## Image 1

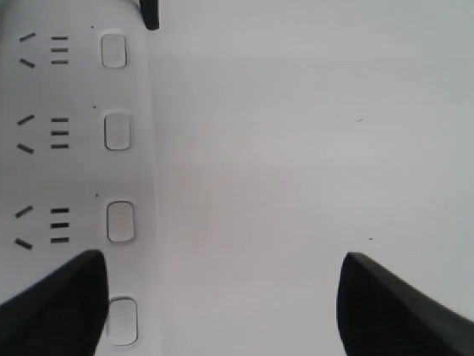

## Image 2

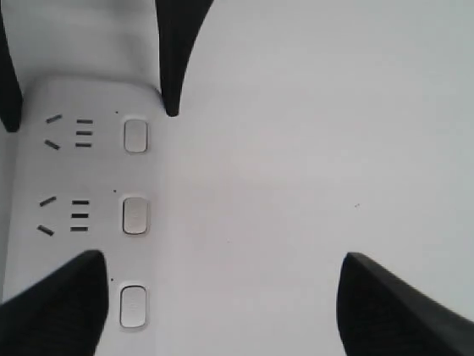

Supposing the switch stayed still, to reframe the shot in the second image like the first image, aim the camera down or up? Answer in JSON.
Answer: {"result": "down"}
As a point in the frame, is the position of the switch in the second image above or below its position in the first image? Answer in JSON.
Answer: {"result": "below"}
